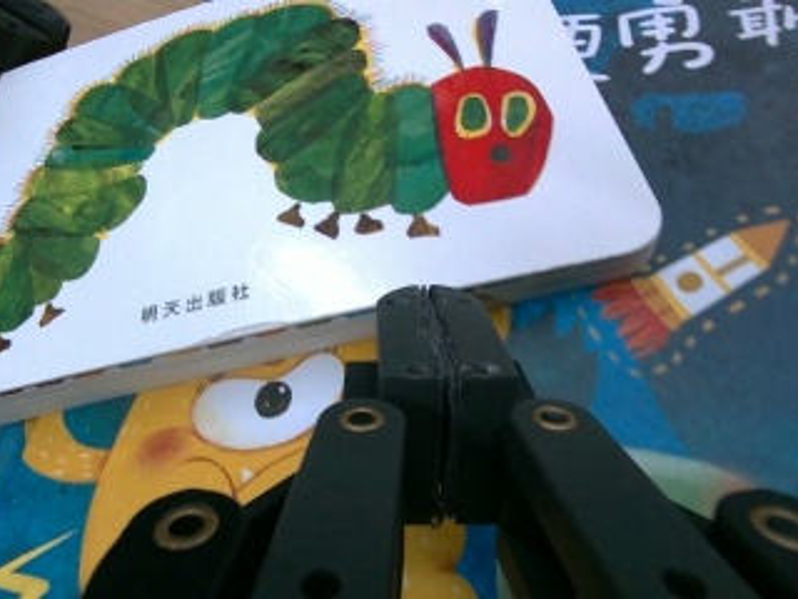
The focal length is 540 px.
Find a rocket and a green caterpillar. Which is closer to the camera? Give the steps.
Rocket: pixel (654, 303), depth: about 10.8 cm
Green caterpillar: pixel (273, 66), depth: about 15.2 cm
Comparison: 10.8 < 15.2
Closer: rocket
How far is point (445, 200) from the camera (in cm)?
11.8
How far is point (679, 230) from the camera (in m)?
0.12
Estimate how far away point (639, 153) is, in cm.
12.7
